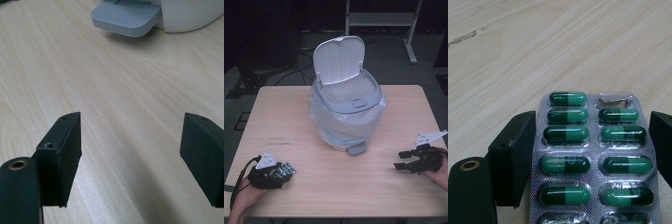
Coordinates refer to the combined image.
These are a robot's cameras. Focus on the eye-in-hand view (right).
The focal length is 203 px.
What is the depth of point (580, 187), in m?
0.078
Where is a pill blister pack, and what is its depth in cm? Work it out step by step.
Location: (594, 154)
Edge pixels: (533, 157), (655, 157)
Span in the image = 655 - 533 = 122 px
Real span ~ 5.1 cm
Depth = focal length * real span / span in the image = 203 * 5.1 / 122 = 8.5 cm
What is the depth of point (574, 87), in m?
0.131
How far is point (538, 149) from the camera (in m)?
0.086
